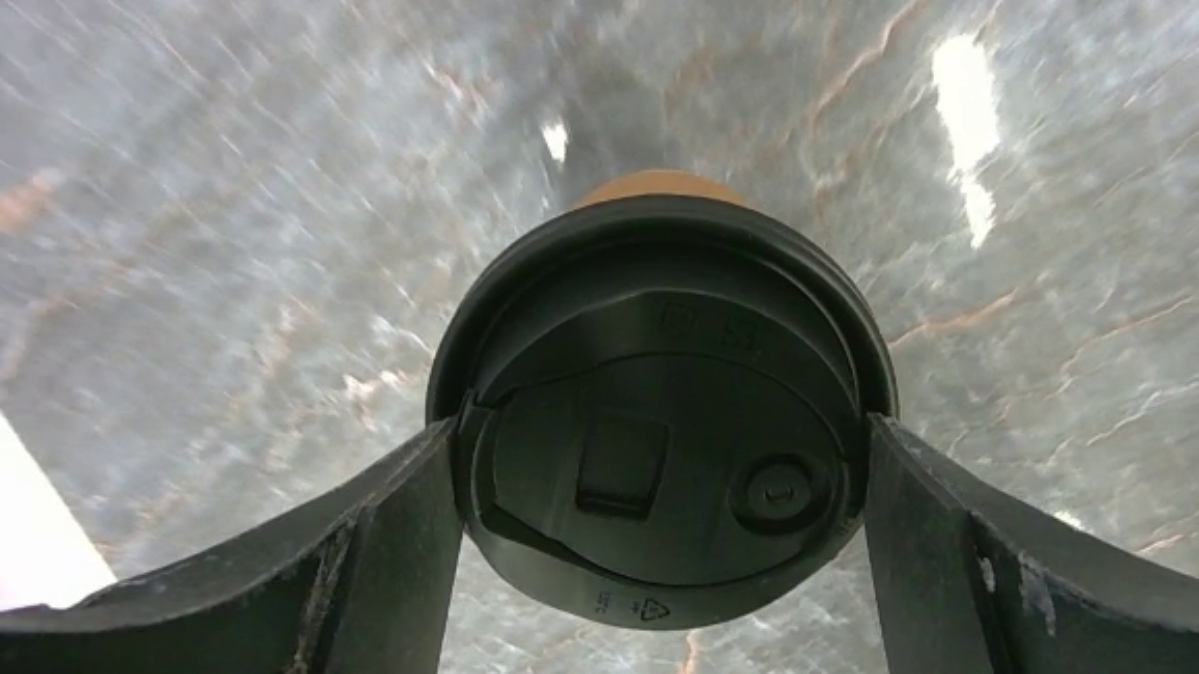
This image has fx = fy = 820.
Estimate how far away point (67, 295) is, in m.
0.27
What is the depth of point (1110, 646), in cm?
6.4
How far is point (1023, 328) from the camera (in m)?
0.28
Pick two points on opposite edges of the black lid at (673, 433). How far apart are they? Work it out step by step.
Real span ≈ 7.9 cm
Edge pixels: (594, 206), (737, 615)
Apparent span = √((737 − 594)² + (615 − 206)²) = 433 px
